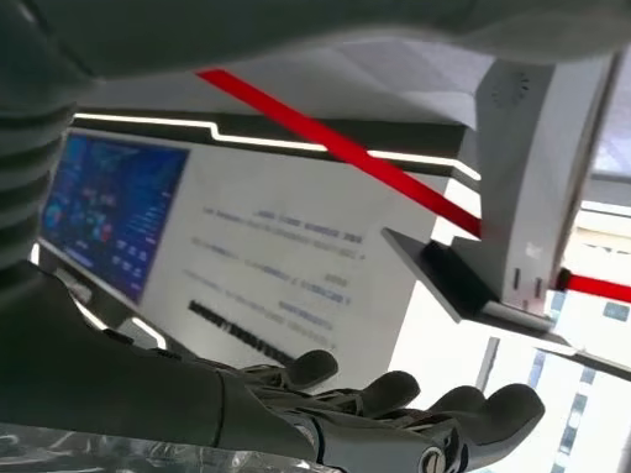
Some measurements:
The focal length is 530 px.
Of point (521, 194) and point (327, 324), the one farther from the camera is point (327, 324).
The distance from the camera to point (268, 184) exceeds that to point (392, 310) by 3 feet.
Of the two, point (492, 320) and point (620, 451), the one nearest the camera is point (492, 320).
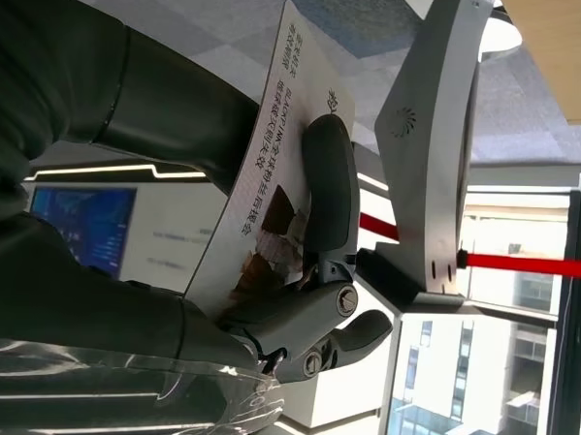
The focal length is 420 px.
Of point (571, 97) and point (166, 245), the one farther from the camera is point (166, 245).
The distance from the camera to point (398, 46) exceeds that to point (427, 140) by 2 feet.
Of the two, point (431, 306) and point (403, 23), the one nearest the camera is point (431, 306).
